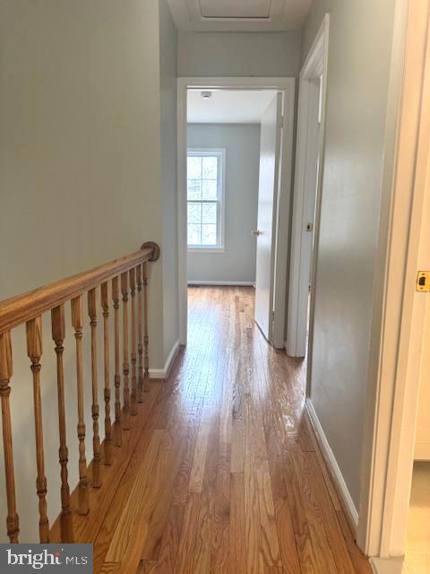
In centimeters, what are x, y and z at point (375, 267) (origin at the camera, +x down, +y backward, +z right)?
(-6, -128, 52)

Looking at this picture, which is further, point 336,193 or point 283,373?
point 283,373

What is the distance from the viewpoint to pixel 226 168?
6219mm

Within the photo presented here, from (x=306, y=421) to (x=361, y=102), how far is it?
164cm

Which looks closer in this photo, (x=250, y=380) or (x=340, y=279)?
(x=340, y=279)

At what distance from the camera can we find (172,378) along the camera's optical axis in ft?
9.23

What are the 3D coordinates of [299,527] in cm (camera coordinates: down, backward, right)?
(89, -148, 31)

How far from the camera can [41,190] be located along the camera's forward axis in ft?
8.61

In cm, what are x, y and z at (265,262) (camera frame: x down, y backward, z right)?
(-23, -377, 48)

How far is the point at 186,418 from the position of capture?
227 centimetres

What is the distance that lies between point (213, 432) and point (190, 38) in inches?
111

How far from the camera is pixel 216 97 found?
4.59m

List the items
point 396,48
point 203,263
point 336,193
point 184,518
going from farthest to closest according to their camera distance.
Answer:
point 203,263 > point 336,193 > point 184,518 > point 396,48

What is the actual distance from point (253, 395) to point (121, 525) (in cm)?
127

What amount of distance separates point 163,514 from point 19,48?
274cm

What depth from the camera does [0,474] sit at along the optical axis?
2371 millimetres

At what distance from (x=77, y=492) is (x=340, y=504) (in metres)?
1.08

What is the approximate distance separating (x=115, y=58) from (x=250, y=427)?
92.2 inches

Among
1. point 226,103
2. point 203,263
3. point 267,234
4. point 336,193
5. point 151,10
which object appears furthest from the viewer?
point 203,263

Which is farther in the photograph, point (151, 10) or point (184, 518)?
point (151, 10)

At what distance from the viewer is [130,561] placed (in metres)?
1.33

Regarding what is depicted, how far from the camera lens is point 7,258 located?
2.69 m

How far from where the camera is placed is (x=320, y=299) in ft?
6.95
